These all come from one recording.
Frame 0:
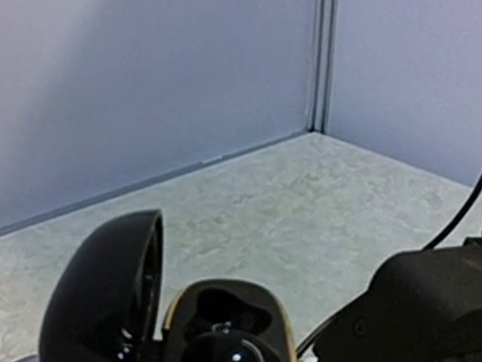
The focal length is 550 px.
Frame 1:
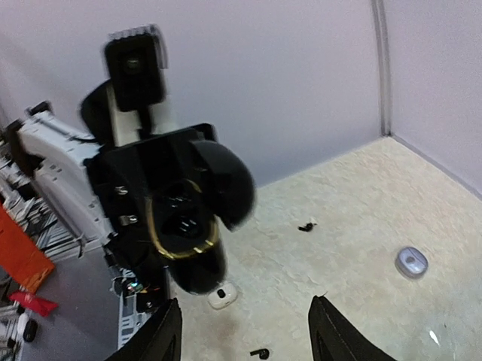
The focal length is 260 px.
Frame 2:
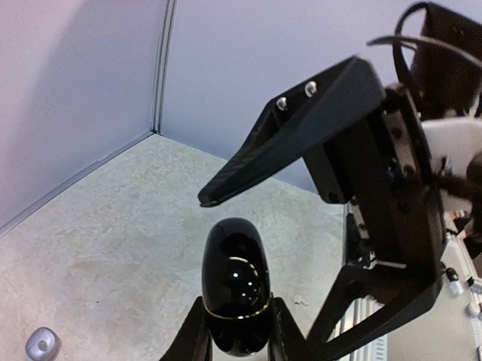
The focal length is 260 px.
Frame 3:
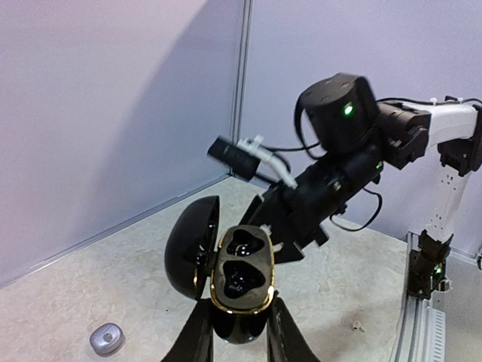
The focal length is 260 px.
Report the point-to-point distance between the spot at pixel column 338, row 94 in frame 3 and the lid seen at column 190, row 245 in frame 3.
18.6 centimeters.

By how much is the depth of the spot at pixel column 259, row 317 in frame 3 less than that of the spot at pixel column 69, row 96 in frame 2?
43.5 centimeters.

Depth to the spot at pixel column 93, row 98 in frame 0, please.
72.9 centimeters.

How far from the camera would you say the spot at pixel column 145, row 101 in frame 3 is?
63.7 centimeters.

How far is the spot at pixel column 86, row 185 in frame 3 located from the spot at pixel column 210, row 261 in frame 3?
59.4 centimeters.

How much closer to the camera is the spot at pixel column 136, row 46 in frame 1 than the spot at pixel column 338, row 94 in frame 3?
7.2 centimeters.

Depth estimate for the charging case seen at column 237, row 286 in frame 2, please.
7.7 centimeters.

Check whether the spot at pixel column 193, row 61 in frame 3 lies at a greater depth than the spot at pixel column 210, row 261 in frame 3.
Yes.

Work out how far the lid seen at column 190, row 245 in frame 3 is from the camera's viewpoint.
9.2 centimeters.

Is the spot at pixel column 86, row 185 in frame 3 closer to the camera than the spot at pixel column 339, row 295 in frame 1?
No.

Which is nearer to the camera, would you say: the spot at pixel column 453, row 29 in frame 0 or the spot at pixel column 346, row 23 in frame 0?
The spot at pixel column 453, row 29 in frame 0.

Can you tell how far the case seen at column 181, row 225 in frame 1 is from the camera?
8.5 centimeters.

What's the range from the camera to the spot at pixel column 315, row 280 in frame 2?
50.7 centimeters.

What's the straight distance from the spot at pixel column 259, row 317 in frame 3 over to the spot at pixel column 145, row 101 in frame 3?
66.4 centimeters.

